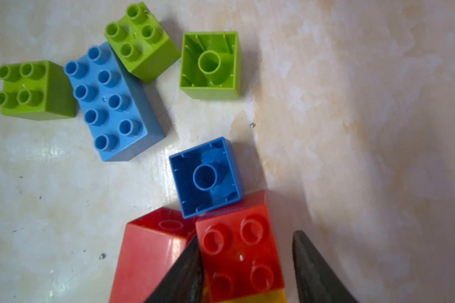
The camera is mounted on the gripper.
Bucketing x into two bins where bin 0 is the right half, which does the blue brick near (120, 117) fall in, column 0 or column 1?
column 1
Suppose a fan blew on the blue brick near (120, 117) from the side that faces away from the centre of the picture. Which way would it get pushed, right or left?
right
